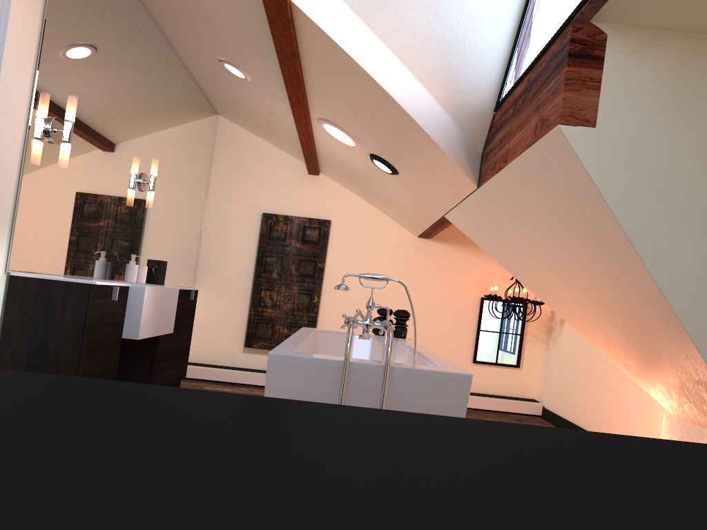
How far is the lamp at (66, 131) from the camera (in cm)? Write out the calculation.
Opposite edges: (72, 95), (61, 168)
Real size ≈ 33.3 cm
Size in pixels = √((72 − 61)² + (168 − 95)²) = 74 px
Focal length ≈ 610 px
Distance from the camera = focal length × real size ÷ size in pixels = 610 × 33.3 ÷ 74 = 274.5 cm
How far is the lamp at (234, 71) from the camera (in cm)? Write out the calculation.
Opposite edges: (220, 60), (248, 80)
Real size ≈ 22.7 cm
Size in pixels = √((248 − 220)² + (80 − 60)²) = 34 px
Distance from the camera = focal length × real size ÷ size in pixels = 610 × 22.7 ÷ 34 = 407.3 cm
